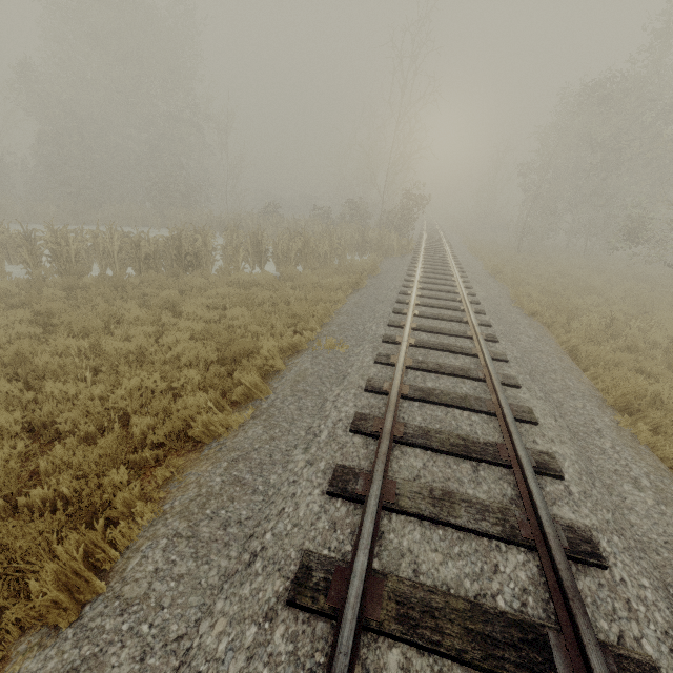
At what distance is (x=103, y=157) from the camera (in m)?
27.3

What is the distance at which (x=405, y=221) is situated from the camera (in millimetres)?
25000

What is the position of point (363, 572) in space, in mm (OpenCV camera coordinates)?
(199, 1751, 2496)

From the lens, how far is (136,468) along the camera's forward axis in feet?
14.4

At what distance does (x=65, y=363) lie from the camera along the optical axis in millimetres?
6086

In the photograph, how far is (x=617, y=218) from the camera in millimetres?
23766

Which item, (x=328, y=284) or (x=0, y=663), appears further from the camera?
(x=328, y=284)

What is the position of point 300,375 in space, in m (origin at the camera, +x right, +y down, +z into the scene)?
(-0.64, 0.70, 5.95)

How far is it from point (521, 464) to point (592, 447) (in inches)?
68.5

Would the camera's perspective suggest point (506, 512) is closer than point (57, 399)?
Yes

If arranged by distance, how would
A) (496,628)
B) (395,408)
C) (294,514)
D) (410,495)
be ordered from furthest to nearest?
(395,408)
(410,495)
(294,514)
(496,628)

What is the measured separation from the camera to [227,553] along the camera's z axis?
2945 mm

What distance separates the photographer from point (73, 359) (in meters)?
6.11

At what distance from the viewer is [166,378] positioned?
5.69 meters

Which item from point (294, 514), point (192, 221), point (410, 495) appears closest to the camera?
point (294, 514)

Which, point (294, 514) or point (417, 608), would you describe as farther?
point (294, 514)

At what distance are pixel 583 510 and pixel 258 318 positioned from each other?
6970mm

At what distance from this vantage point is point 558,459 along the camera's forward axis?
13.5 ft

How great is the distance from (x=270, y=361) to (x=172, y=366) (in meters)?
1.95

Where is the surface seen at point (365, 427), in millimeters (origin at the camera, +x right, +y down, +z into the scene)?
(375, 1178, 4359)
